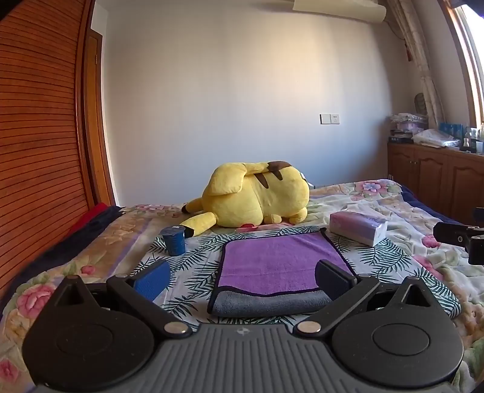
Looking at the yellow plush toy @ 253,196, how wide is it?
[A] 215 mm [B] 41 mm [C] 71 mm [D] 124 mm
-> [A]
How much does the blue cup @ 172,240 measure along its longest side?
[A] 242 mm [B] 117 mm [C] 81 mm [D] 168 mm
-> [C]
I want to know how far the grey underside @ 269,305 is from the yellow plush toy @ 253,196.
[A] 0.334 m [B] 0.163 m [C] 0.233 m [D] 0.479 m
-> [D]
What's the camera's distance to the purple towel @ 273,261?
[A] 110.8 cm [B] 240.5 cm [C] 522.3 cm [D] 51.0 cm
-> [D]
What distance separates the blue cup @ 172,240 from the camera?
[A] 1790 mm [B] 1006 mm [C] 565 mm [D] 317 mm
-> [C]
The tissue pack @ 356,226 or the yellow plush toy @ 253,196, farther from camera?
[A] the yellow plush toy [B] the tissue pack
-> [A]
